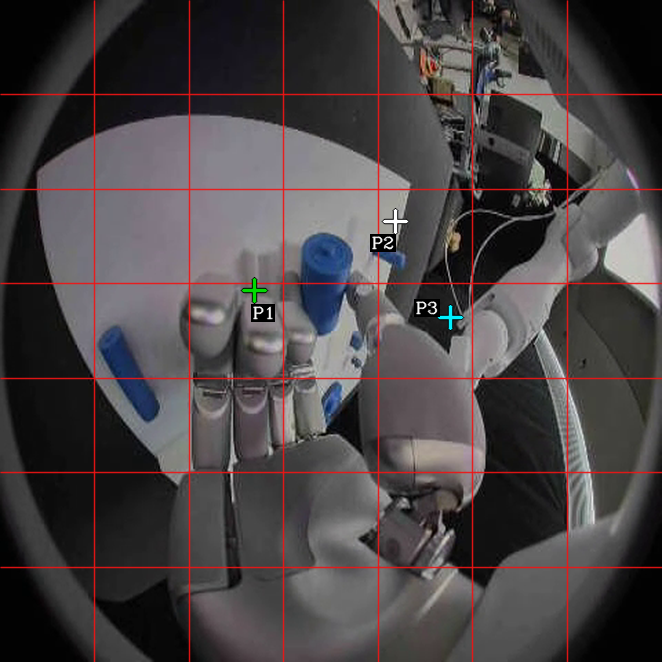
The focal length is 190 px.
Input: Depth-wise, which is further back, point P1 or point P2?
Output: Looks like point P2.
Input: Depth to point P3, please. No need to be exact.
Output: The camera is 1.82 m from point P3.
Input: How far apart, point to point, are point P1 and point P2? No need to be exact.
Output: About 0.23 m apart.
